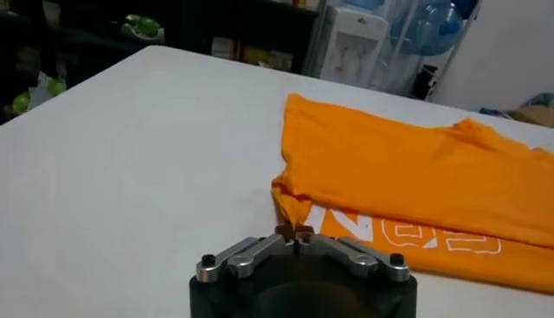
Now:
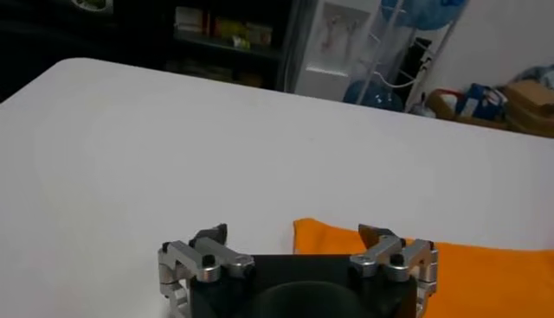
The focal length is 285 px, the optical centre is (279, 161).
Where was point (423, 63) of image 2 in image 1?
[431, 87]
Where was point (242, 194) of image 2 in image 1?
[262, 112]
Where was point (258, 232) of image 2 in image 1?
[270, 126]
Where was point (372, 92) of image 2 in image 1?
hidden
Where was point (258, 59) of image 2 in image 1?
hidden
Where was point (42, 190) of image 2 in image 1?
[151, 96]
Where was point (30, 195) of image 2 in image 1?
[145, 97]
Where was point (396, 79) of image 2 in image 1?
hidden
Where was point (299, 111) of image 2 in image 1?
[304, 84]
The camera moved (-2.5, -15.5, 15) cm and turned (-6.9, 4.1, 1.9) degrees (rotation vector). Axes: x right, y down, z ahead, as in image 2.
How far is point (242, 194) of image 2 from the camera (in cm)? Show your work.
Same point in image 1: (262, 112)
Lens distortion: small
With the camera's turn undone = (262, 112) rotated by (6.9, -4.1, -1.9) degrees = (238, 76)
Shift in y = 76 - 194 = -118 px
Pixels from centre = 76 - 161 = -85 px
Depth = (focal length * move down - pixels from centre * move ahead) / shift = (285 * (-15.5) - (-85) * 15) / (-118) = (-4417.5 - (-1275)) / (-118) = -3142.5 / (-118) = 26.6 cm
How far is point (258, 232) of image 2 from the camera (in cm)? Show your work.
Same point in image 1: (270, 126)
Lens distortion: small
With the camera's turn undone = (270, 126) rotated by (6.9, -4.1, -1.9) degrees = (247, 91)
Shift in y = 91 - 232 = -141 px
Pixels from centre = 91 - 161 = -70 px
Depth = (focal length * move down - pixels from centre * move ahead) / shift = (285 * (-15.5) - (-70) * 15) / (-141) = (-4417.5 - (-1050)) / (-141) = -3367.5 / (-141) = 23.9 cm
